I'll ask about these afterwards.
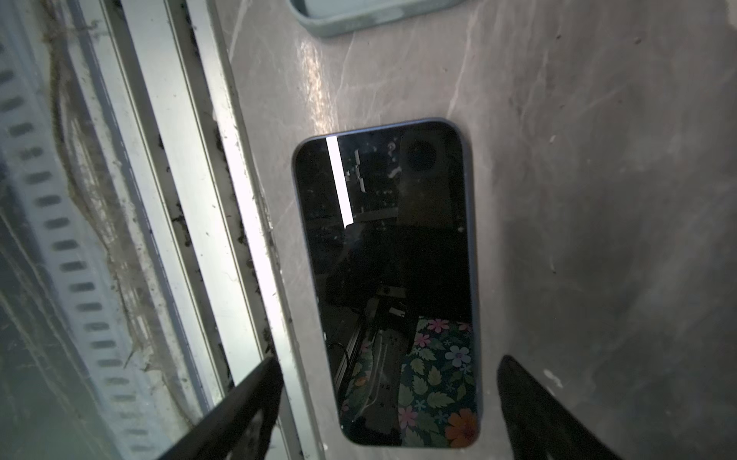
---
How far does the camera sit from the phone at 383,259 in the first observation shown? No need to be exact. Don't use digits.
five inches
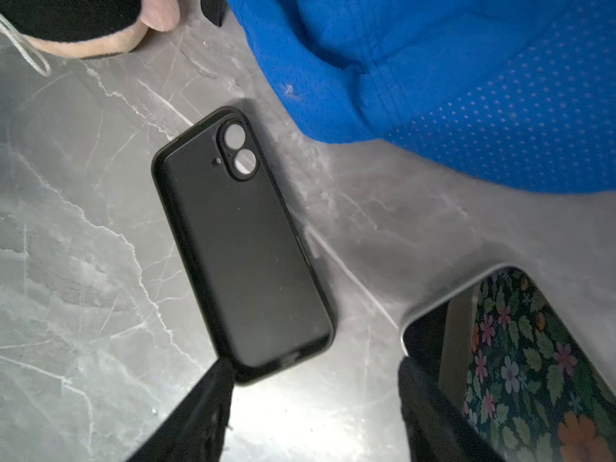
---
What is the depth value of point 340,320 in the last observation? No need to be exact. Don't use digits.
six inches
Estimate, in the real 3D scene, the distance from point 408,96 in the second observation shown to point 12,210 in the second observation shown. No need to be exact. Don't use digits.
twelve inches
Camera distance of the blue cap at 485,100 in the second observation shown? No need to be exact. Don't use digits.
five inches
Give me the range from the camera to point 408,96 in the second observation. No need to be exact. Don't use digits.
five inches
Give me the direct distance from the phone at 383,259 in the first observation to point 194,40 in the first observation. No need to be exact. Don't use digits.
five inches
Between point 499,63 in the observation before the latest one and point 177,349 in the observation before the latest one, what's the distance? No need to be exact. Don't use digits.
eight inches
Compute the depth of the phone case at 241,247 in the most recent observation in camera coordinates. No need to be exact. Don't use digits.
seven inches
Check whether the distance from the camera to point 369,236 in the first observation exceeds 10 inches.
no
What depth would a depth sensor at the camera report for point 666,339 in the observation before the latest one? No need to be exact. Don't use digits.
four inches
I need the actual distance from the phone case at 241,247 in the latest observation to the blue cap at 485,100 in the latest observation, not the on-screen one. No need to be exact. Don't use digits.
six inches
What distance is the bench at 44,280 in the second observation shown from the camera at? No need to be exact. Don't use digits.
eight inches
